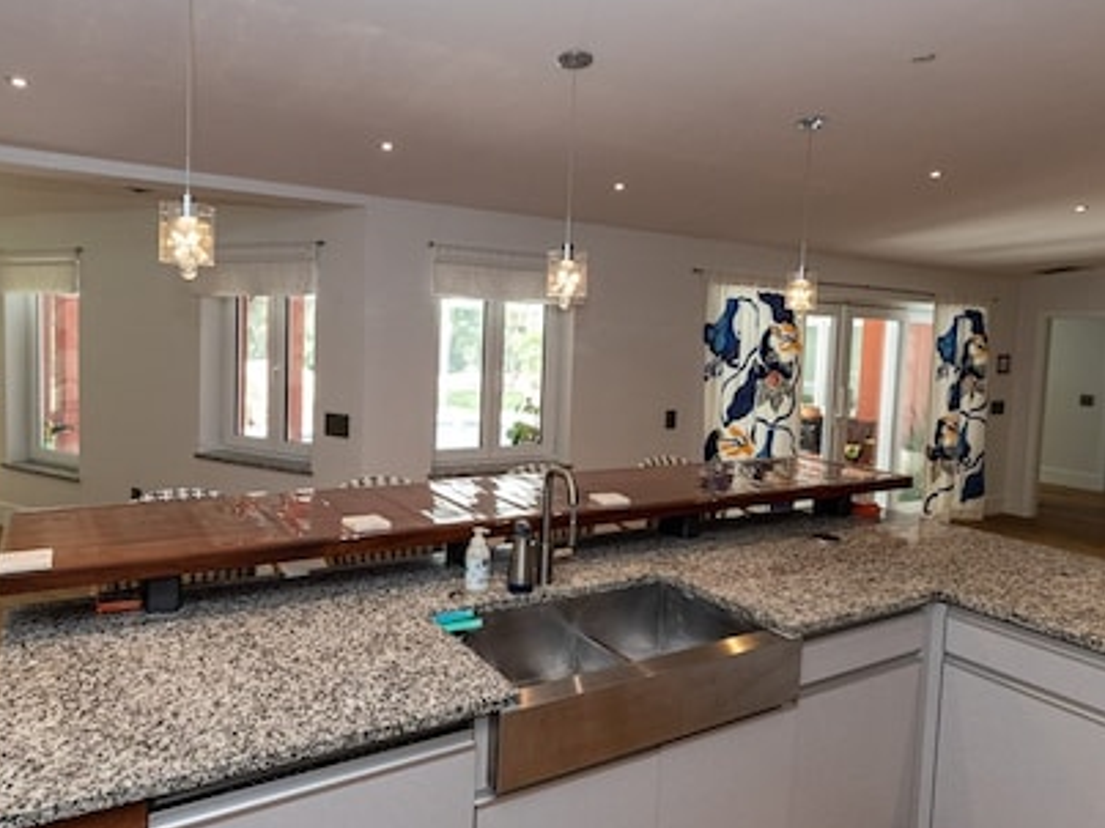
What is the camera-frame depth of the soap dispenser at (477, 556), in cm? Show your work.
Opposite edges: (479, 527), (476, 594)
Real size across the line of sight ≈ 18.4 cm
Size in pixels = √((479 − 476)² + (594 − 527)²) = 67 px
Focal length ≈ 760 px
Depth = focal length × real size ÷ size in pixels = 760 × 18.4 ÷ 67 = 208.7 cm
